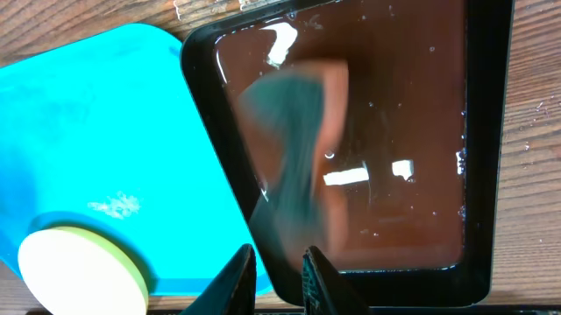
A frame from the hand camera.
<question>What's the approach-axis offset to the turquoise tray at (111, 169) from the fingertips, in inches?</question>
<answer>7.5 in</answer>
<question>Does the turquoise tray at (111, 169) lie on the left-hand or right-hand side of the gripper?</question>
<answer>left</answer>
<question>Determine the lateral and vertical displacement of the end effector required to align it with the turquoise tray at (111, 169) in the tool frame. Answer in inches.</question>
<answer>6.9 in left, then 2.5 in down</answer>
